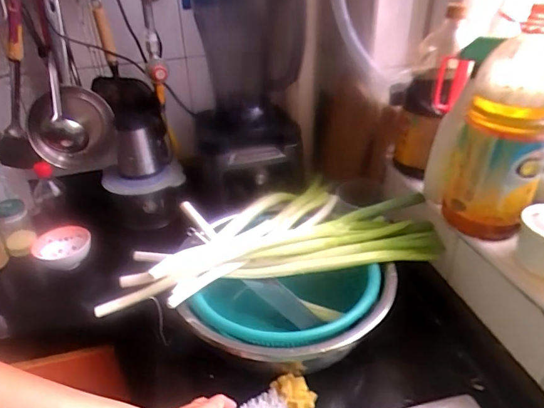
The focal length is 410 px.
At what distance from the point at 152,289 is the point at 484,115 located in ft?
1.683

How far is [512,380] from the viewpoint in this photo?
0.583 m

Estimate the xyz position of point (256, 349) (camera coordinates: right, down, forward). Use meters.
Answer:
(-0.021, 0.188, 0.534)

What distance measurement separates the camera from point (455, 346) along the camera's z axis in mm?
664

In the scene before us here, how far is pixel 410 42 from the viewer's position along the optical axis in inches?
39.70

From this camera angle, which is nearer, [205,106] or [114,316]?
[114,316]

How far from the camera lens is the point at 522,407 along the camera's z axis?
564 millimetres

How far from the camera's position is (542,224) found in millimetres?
545

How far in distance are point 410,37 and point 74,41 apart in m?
0.778

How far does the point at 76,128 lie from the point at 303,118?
51.8 centimetres

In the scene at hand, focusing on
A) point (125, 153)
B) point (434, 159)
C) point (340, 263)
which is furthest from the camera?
point (125, 153)

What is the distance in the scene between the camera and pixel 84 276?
2.770 ft

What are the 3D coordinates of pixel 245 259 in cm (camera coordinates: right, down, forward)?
(-4.1, 8.6, 63.6)

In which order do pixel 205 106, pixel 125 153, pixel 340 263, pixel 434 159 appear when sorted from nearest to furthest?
1. pixel 340 263
2. pixel 434 159
3. pixel 125 153
4. pixel 205 106

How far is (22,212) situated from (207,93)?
0.503m

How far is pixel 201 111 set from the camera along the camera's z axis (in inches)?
41.62

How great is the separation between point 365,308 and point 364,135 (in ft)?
1.473

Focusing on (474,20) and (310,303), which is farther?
(474,20)

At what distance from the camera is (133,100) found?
0.924 meters

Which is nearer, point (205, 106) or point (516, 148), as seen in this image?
point (516, 148)

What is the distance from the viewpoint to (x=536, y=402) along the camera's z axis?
0.550 meters

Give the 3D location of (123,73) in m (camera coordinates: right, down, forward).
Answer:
(-0.332, -0.292, 0.903)

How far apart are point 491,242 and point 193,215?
472 millimetres
